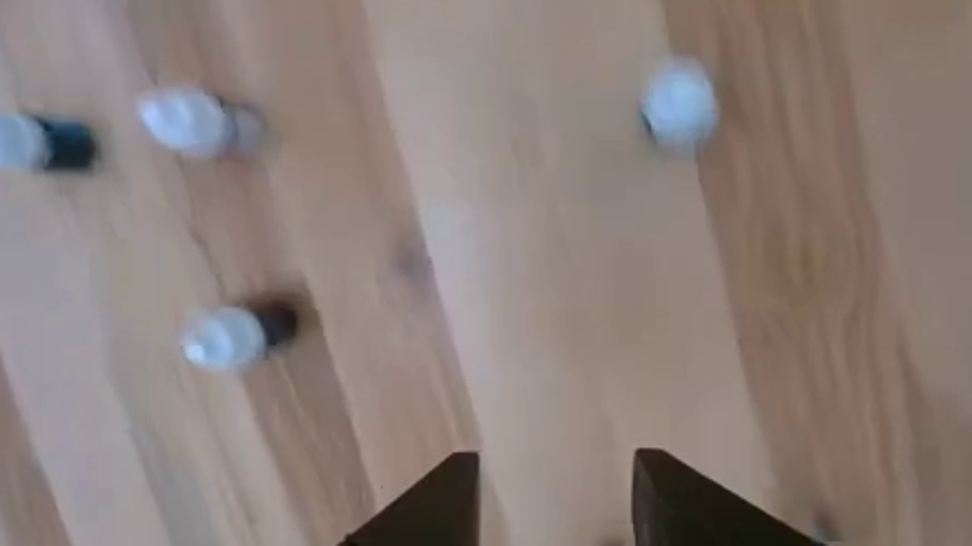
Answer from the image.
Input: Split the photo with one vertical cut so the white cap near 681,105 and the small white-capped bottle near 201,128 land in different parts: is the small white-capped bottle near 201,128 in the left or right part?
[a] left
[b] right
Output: a
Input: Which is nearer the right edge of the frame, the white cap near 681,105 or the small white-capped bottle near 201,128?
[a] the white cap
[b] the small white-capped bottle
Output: a
